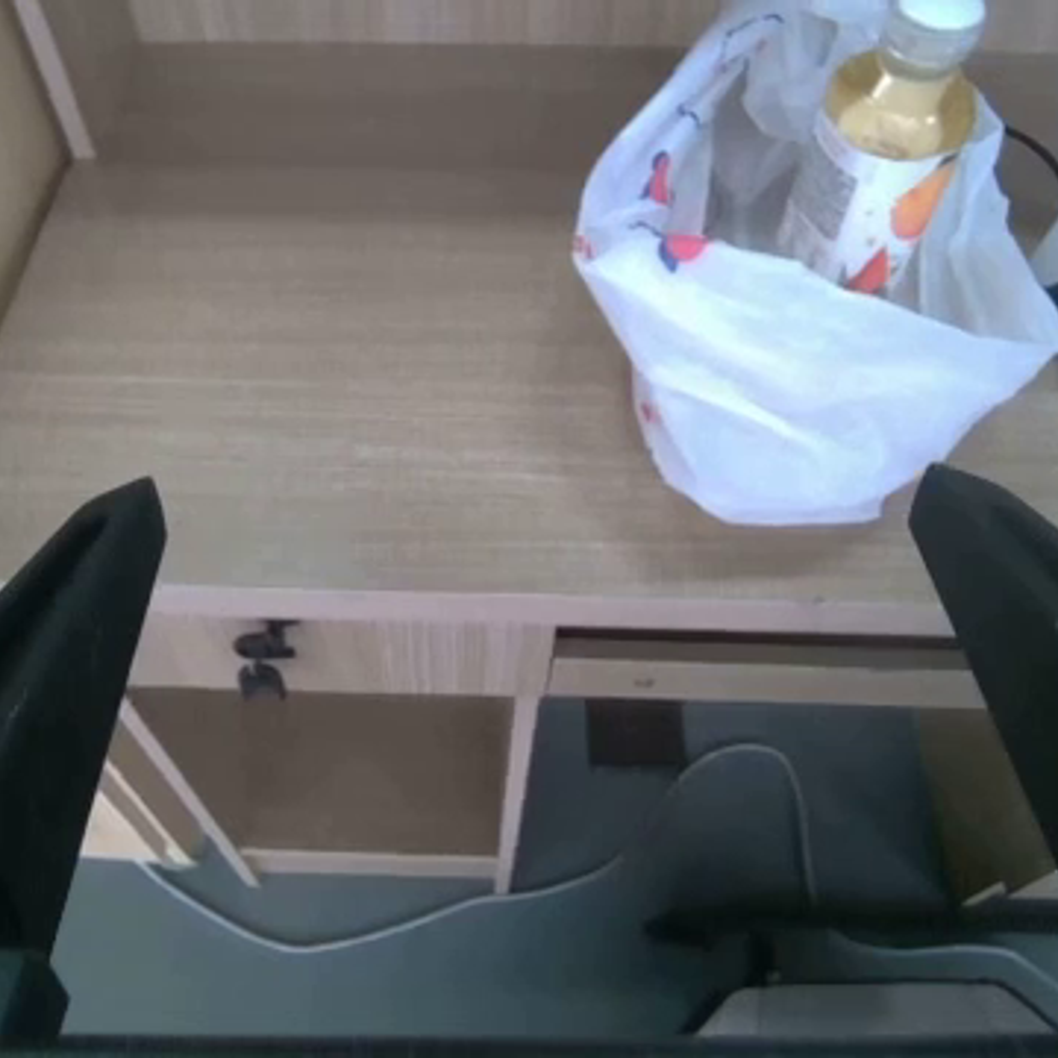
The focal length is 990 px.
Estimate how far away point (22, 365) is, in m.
0.540
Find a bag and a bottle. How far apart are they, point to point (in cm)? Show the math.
Bag: pixel (812, 386), depth ≈ 42.3 cm
Bottle: pixel (897, 116), depth ≈ 43.8 cm
Offset across the image ≈ 13.3 cm
Depth offset = 43.8 - 42.3 = 1.5 cm
Straight-line distance = sqrt(offset across the image^2 + depth offset^2) = sqrt(13.3^2 + 1.5^2) = 13.4 cm
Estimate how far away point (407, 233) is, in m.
0.600
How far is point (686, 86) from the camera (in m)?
0.513
